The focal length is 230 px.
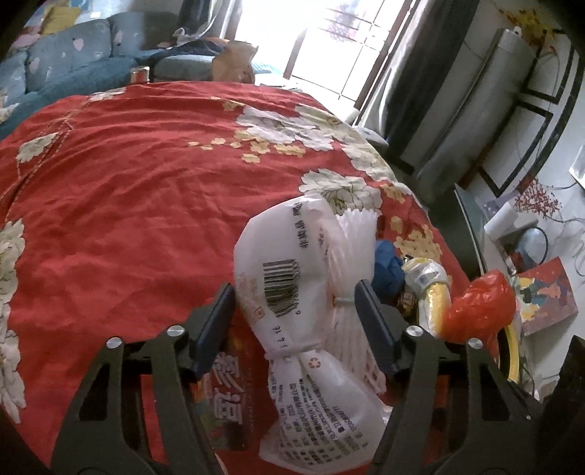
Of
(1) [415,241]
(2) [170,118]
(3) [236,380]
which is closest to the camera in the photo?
(3) [236,380]

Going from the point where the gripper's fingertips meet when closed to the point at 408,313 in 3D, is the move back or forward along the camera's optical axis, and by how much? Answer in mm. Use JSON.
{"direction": "forward", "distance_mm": 44}

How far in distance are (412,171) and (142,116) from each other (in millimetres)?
2113

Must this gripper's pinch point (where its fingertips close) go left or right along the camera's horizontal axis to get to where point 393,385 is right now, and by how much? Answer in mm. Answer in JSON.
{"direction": "right", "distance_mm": 35}

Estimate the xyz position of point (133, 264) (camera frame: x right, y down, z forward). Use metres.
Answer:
(-0.116, 0.023, 0.133)

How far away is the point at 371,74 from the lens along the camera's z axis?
1.603 metres

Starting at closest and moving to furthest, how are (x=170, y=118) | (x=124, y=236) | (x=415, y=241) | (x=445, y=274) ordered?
(x=124, y=236), (x=445, y=274), (x=415, y=241), (x=170, y=118)

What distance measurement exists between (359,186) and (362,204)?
0.103 ft

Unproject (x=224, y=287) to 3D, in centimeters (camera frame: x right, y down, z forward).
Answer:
(-3.4, 2.7, 10.5)

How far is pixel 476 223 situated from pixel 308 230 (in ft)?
3.622

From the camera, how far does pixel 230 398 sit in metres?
0.087

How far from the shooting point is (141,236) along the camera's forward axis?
0.489 ft

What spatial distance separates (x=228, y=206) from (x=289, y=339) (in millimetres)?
135

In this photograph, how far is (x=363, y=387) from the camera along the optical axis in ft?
0.273

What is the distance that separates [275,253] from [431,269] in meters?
0.160

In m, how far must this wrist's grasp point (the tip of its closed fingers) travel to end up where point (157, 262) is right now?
0.099

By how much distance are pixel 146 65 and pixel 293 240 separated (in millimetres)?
2033

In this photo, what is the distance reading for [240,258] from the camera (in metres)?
0.108

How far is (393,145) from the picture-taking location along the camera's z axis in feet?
5.612

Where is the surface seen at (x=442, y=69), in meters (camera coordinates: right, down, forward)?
(1.192, -1.294, 1.120)

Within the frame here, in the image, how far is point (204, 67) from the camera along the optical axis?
1.106 metres

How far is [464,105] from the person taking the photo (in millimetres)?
1087

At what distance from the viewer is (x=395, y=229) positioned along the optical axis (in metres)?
0.254

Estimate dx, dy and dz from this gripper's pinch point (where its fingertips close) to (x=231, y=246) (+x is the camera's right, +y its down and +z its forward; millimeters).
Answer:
(-47, -24, 40)

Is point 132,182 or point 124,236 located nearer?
point 124,236

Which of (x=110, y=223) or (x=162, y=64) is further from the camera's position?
(x=162, y=64)

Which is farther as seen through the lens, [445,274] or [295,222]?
[445,274]
